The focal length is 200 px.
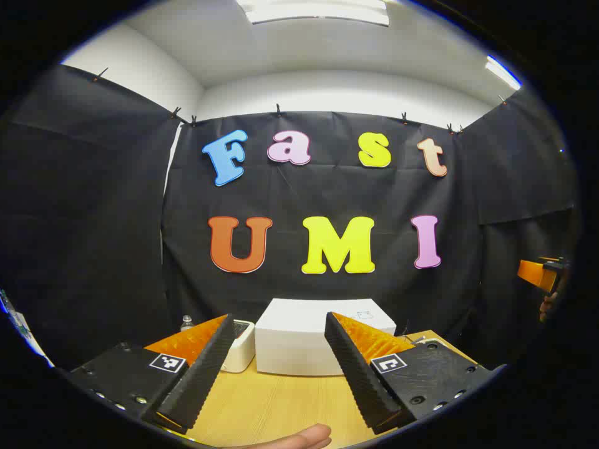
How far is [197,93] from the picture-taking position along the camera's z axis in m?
1.503

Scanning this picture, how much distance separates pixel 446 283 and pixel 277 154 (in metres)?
1.143

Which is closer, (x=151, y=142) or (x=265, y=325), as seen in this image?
(x=265, y=325)

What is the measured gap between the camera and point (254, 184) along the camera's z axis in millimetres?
924

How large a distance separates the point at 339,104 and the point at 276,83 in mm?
734

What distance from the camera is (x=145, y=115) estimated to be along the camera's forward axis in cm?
67.7

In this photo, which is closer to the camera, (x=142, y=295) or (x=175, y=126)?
(x=142, y=295)

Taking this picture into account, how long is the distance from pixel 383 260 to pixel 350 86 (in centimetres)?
135.4

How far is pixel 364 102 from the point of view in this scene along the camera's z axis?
106.0 centimetres

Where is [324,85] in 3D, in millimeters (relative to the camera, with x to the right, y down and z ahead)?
(209, -1171, 1138)

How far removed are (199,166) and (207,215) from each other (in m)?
0.314

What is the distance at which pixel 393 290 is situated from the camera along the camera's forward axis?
792mm

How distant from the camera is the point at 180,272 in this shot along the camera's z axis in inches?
33.94

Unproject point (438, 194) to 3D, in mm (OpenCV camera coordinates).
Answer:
(732, -178, 854)

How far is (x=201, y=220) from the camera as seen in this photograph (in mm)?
892

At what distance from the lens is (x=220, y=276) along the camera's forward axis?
84.9cm

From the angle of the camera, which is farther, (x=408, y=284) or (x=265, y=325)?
(x=408, y=284)
